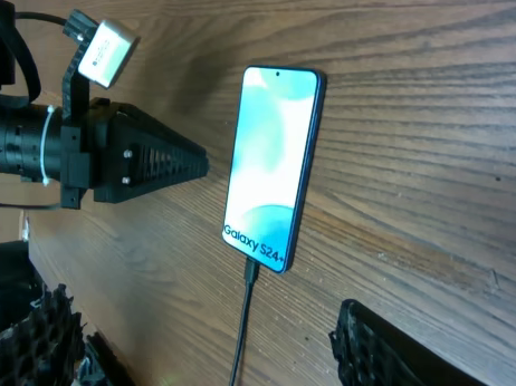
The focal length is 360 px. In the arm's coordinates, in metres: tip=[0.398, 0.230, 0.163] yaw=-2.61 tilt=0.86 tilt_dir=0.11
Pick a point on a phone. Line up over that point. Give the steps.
Phone: at (282, 90)
Where the gripper would land: (427, 222)
Offset right in the picture ≈ -0.101 m
Offset up in the picture ≈ 0.084 m
Picture right, in the arm's axes = (cos(yaw), sin(yaw)) = (cos(-2.61), sin(-2.61)) = (-0.862, -0.507)
Picture up, in the arm's axes = (-sin(yaw), cos(yaw)) = (0.507, -0.862)
Move = offset right · picture right + offset up · picture up = -0.101 · (-0.862, -0.507) + 0.084 · (0.507, -0.862) = (0.130, -0.021) m
New position = tip + move = (0.398, 0.230) + (0.130, -0.021) = (0.528, 0.209) m
Length of the move = √(0.130² + (-0.021)²) = 0.132 m
Lined up to begin with (within 0.02 m)? 0.132 ≥ 0.02, so no
